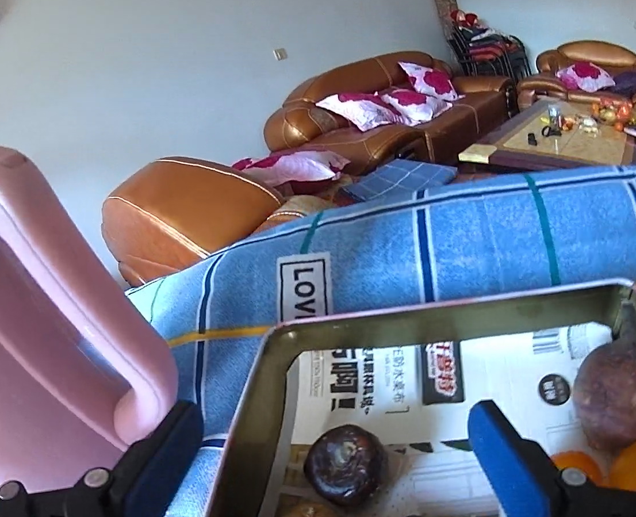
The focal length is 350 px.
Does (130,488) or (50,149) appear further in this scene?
(50,149)

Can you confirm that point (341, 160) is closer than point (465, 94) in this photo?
Yes

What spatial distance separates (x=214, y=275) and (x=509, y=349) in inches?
8.42

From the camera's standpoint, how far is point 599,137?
1.11 meters

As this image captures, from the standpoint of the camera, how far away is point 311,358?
0.670 ft

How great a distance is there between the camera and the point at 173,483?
7.5 centimetres

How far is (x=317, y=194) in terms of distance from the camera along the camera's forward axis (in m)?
1.23

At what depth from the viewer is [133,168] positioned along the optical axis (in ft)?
5.93

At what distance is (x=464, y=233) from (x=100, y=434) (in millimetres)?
245

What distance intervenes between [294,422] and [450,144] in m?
2.15

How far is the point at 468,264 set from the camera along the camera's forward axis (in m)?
0.20

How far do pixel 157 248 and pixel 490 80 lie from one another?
3.08 metres

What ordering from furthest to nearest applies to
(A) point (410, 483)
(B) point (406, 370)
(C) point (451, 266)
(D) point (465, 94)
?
(D) point (465, 94), (C) point (451, 266), (B) point (406, 370), (A) point (410, 483)

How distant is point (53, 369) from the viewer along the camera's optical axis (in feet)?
0.43

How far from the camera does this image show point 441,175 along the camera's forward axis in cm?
119.0

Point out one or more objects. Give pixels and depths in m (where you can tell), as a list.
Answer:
- dark purple fruit [347,466]: 0.134 m
- metal tray [252,420]: 0.152 m
- reddish-brown stemmed fruit [623,402]: 0.092 m
- pink chair [10,316]
- desk [545,236]: 0.187 m

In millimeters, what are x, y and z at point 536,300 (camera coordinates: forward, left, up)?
(156, -113, -18)

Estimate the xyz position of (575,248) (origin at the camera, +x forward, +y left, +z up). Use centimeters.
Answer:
(17.7, -15.9, 1.2)
